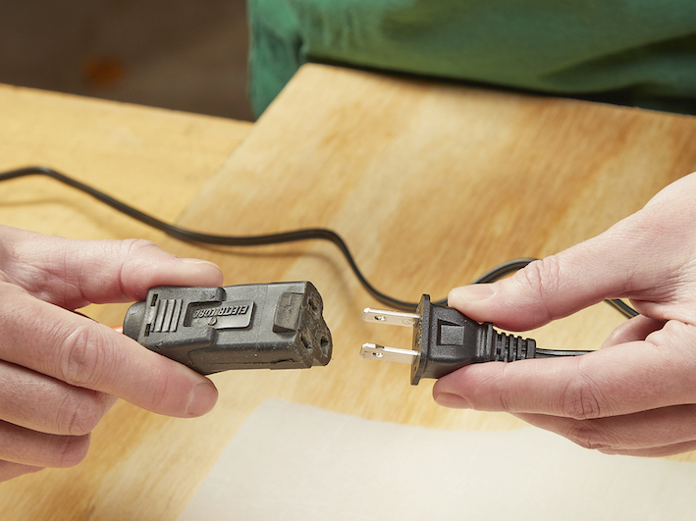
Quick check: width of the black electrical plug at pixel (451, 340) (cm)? Approx. 2.1 cm
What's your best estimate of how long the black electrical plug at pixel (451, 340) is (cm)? Approx. 7.1 cm
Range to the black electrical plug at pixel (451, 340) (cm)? Approx. 37.1 cm
